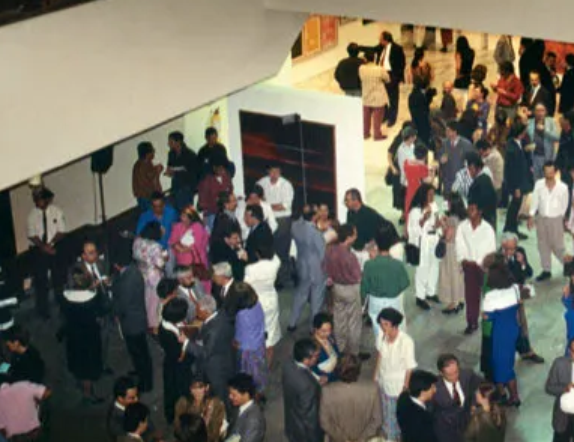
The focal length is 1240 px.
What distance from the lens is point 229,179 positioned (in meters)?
12.1

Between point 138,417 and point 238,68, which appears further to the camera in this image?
point 238,68

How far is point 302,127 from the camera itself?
12230 millimetres

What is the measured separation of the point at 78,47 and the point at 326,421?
407cm

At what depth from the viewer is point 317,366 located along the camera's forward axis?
788 centimetres

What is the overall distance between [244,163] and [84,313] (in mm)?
3634

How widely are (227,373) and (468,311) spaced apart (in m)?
2.83

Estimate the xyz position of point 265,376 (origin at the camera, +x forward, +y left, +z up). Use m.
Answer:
(9.57, 0.16, -1.20)

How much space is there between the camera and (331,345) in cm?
800

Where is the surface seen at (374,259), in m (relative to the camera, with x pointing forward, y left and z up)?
(9.46, -0.67, -0.29)

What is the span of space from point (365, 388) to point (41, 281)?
487cm

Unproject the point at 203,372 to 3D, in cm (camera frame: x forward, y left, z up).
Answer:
(876, 58, -106)

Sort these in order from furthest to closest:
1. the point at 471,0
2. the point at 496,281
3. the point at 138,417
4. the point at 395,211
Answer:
the point at 395,211 → the point at 471,0 → the point at 496,281 → the point at 138,417

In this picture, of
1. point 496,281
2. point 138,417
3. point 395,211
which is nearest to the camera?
point 138,417

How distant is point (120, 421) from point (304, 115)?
5.32 meters

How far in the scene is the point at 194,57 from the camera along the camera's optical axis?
449 inches

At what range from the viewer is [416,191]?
37.9 feet

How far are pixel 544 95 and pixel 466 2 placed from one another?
3.17 metres

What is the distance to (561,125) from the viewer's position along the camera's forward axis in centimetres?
1281

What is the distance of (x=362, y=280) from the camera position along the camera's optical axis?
9571 mm

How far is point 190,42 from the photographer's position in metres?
11.3

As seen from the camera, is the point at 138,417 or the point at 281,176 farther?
the point at 281,176

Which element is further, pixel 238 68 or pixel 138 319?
pixel 238 68
